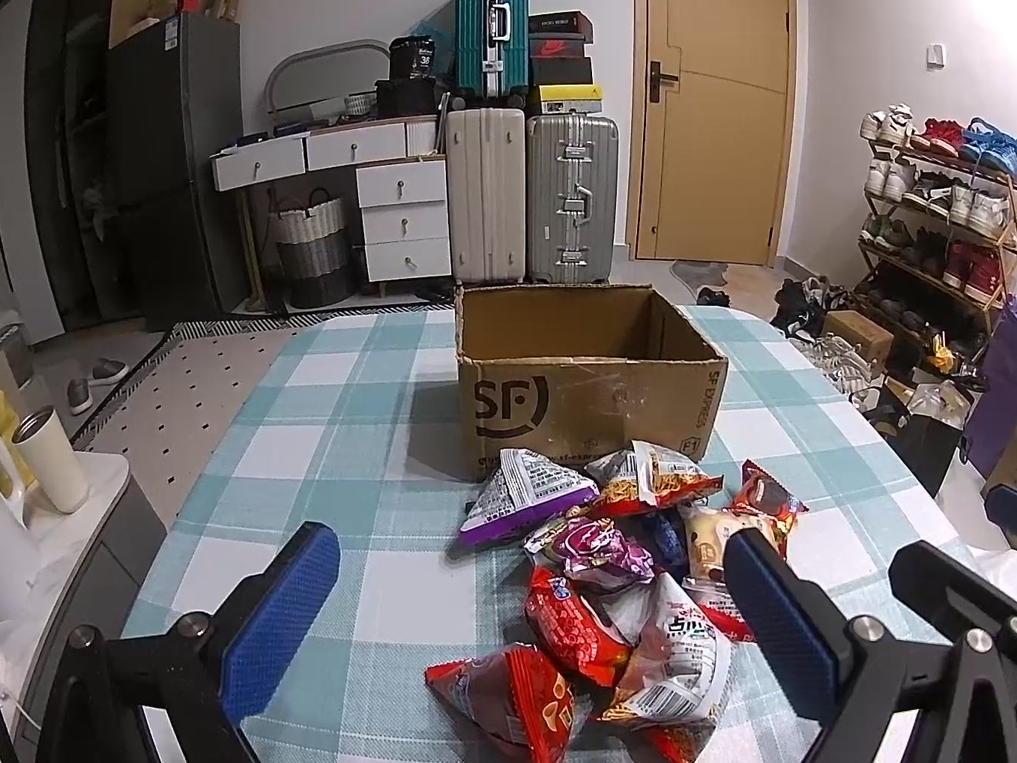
Operator: How wide must the gripper open to fit around the cardboard box at pixel (565,372)?
Robot: 0.197 metres
